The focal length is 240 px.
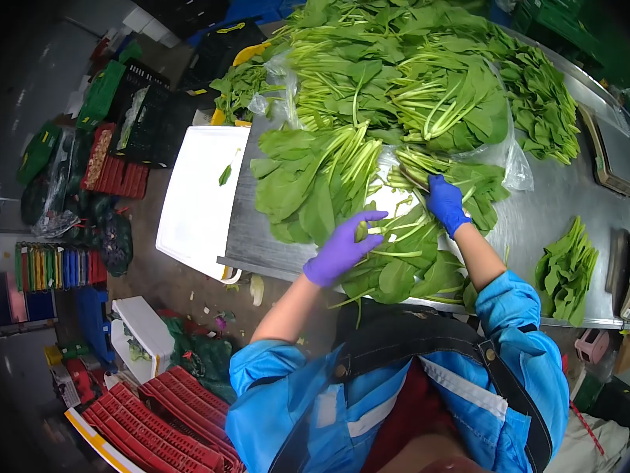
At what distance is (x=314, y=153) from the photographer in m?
0.554

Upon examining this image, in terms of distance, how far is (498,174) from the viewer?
17.81 inches

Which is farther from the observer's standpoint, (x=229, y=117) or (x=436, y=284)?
(x=229, y=117)

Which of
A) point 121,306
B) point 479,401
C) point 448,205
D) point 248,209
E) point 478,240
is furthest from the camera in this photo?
point 121,306

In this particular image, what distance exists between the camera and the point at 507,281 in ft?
0.912

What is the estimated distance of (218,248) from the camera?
867 millimetres

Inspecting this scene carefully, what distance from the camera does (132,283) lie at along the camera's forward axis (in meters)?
1.814

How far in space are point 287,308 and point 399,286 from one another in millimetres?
274

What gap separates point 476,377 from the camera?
18.0cm

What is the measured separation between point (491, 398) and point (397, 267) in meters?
0.396

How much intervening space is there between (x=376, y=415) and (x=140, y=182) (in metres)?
2.196

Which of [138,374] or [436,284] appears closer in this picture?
[436,284]

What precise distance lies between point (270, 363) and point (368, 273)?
31.1 cm

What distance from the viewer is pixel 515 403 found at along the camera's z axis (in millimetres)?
128

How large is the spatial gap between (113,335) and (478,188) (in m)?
2.184

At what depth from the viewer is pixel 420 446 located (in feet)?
0.463

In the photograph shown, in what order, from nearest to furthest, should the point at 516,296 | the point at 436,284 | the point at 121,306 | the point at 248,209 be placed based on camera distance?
the point at 516,296
the point at 436,284
the point at 248,209
the point at 121,306

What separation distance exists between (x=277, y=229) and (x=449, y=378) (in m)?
0.512

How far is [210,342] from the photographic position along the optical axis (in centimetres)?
123.3

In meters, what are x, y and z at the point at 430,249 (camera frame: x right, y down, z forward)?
(0.255, 0.027, 0.494)

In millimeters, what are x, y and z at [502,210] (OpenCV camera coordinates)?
(472, -75, 480)

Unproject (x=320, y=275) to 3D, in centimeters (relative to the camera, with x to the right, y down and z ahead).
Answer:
(0.8, 5.8, 36.4)
